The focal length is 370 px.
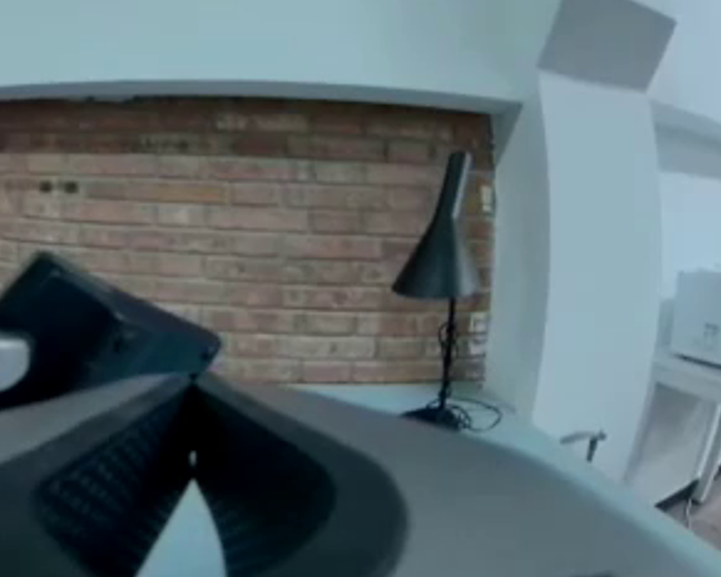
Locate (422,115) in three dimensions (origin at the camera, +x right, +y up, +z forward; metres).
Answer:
(0.173, 0.410, 0.895)

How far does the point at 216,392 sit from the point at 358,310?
81.2 cm

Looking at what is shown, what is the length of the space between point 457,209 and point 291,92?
40.7 centimetres

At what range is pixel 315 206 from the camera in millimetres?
844

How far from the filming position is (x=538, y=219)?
852 millimetres

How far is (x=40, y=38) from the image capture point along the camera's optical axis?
45.8cm

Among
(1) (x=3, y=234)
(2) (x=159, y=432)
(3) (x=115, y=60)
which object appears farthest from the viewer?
(1) (x=3, y=234)

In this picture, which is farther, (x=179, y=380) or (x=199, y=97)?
(x=199, y=97)

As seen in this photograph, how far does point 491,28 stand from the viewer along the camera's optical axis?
78.7 cm

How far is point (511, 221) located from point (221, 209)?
0.688 metres

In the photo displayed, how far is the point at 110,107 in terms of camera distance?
2.134 feet

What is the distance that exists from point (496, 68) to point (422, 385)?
0.750 meters

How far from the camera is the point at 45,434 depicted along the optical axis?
2.28 inches

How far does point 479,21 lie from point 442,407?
830 millimetres

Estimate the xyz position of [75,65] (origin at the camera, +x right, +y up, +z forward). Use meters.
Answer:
(-0.546, 0.443, 0.501)

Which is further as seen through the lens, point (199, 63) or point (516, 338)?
point (516, 338)

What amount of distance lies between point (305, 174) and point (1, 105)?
81.7 cm

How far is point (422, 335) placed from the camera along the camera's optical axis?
97.6 centimetres

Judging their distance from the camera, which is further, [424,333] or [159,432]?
[424,333]

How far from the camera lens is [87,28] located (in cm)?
49.2

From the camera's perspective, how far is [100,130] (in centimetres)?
65.2

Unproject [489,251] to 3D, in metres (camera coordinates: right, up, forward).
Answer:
(0.328, 0.085, 1.004)

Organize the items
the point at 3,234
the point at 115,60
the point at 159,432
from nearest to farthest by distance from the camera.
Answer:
1. the point at 159,432
2. the point at 115,60
3. the point at 3,234
